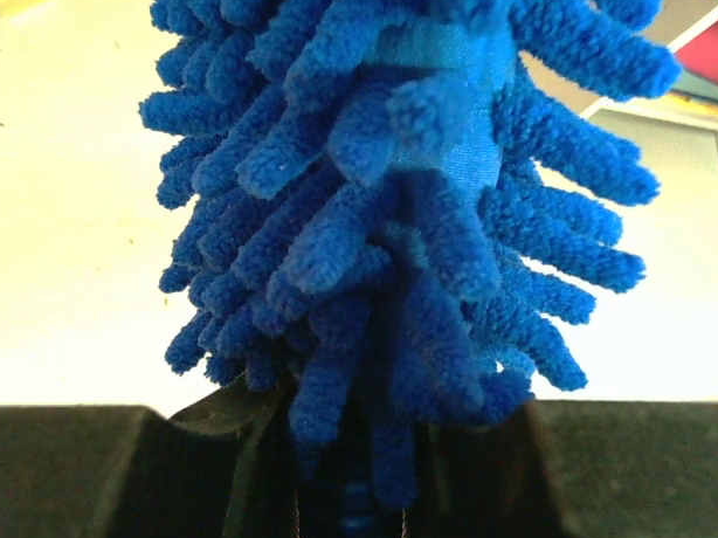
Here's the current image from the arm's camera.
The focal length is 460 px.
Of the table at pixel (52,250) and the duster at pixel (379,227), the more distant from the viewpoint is the table.
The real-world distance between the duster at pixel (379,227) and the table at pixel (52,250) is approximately 40.5 cm.
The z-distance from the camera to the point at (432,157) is 6.7 cm.
